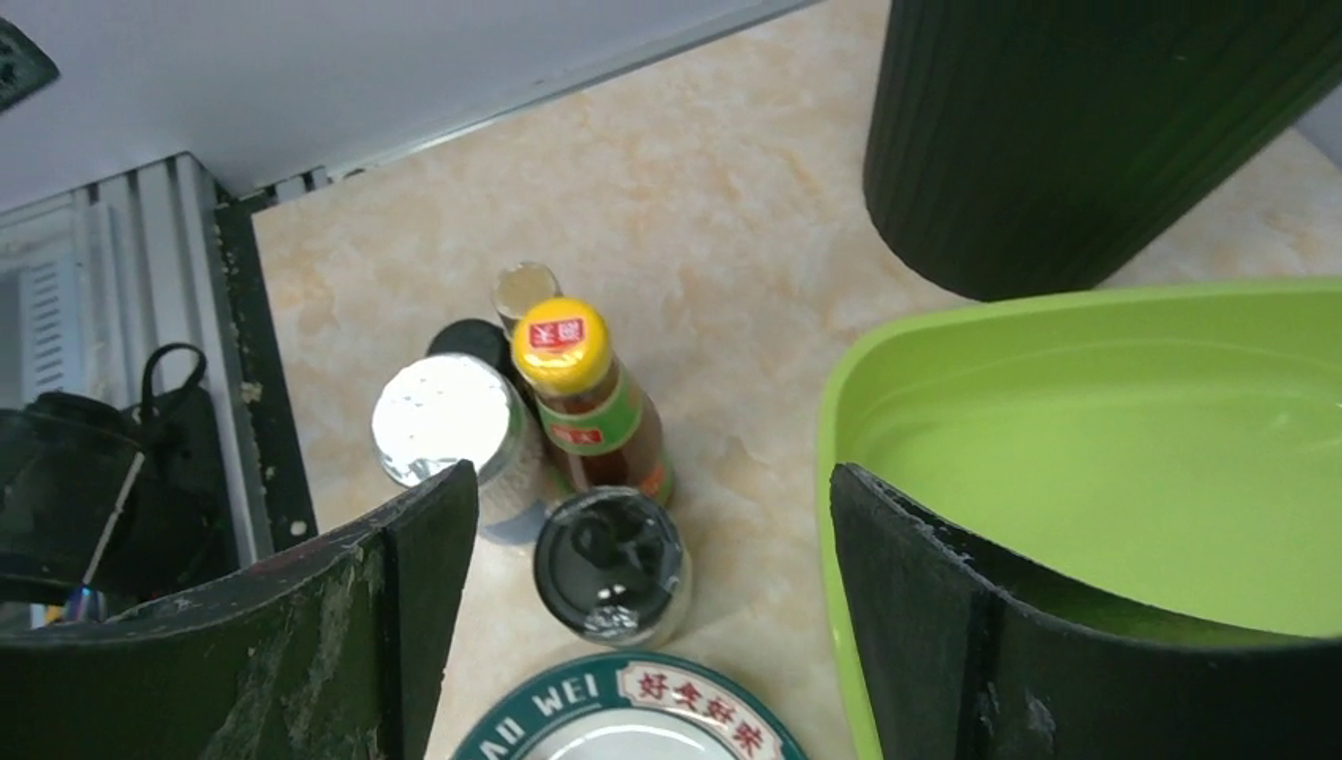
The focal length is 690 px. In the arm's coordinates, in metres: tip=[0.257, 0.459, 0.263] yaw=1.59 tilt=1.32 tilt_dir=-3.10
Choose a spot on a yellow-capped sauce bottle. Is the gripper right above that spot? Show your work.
Yellow-capped sauce bottle: pixel (594, 407)
Spot straight below the gripper: (676, 588)
Error right in the picture ≈ -0.028 m
Error up in the picture ≈ 0.056 m
Picture right, in the arm's axes = (cos(yaw), sin(yaw)) = (cos(1.59), sin(1.59)) = (-0.019, 1.000)
Picture up, in the arm's axes = (-sin(yaw), cos(yaw)) = (-1.000, -0.019)
Move = error right × picture right + error up × picture up = -0.028 × (-0.019, 1.000) + 0.056 × (-1.000, -0.019) = (-0.055, -0.029) m
Target = tip + move = (0.257, 0.459) + (-0.055, -0.029) = (0.202, 0.430) m
Length of the move = √((-0.055)² + (-0.029)²) = 0.062 m
Lined up (within 0.02 m)? 0.062 ≥ 0.02, so no
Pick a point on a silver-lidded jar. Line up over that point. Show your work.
Silver-lidded jar: pixel (450, 412)
Spot straight below the gripper: (676, 588)
Error right in the picture ≈ -0.086 m
Error up in the picture ≈ 0.060 m
Picture right, in the arm's axes = (cos(yaw), sin(yaw)) = (cos(1.59), sin(1.59)) = (-0.019, 1.000)
Picture up, in the arm's axes = (-sin(yaw), cos(yaw)) = (-1.000, -0.019)
Move = error right × picture right + error up × picture up = -0.086 × (-0.019, 1.000) + 0.060 × (-1.000, -0.019) = (-0.058, -0.087) m
Target = tip + move = (0.257, 0.459) + (-0.058, -0.087) = (0.199, 0.372) m
Length of the move = √((-0.058)² + (-0.087)²) = 0.105 m
Lined up to begin with (within 0.02 m)? 0.105 ≥ 0.02, so no
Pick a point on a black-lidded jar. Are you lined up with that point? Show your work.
Black-lidded jar: pixel (613, 558)
Spot straight below the gripper: (676, 588)
Error right in the picture ≈ -0.025 m
Error up in the picture ≈ 0.010 m
Picture right, in the arm's axes = (cos(yaw), sin(yaw)) = (cos(1.59), sin(1.59)) = (-0.019, 1.000)
Picture up, in the arm's axes = (-sin(yaw), cos(yaw)) = (-1.000, -0.019)
Move = error right × picture right + error up × picture up = -0.025 × (-0.019, 1.000) + 0.010 × (-1.000, -0.019) = (-0.010, -0.025) m
Target = tip + move = (0.257, 0.459) + (-0.010, -0.025) = (0.247, 0.434) m
Length of the move = √((-0.010)² + (-0.025)²) = 0.027 m
Lined up (within 0.02 m)? 0.027 ≥ 0.02, so no
